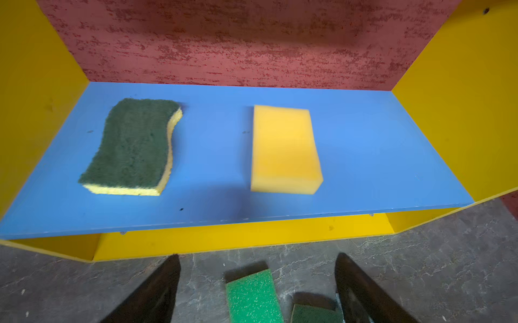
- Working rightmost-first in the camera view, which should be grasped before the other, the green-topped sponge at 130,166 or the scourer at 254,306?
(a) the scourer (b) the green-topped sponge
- a
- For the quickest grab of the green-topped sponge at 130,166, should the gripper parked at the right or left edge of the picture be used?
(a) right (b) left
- b
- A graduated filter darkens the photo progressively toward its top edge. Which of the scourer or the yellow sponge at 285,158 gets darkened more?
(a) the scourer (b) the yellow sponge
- b
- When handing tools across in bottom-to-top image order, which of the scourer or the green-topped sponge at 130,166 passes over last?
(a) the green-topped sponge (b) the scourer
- a
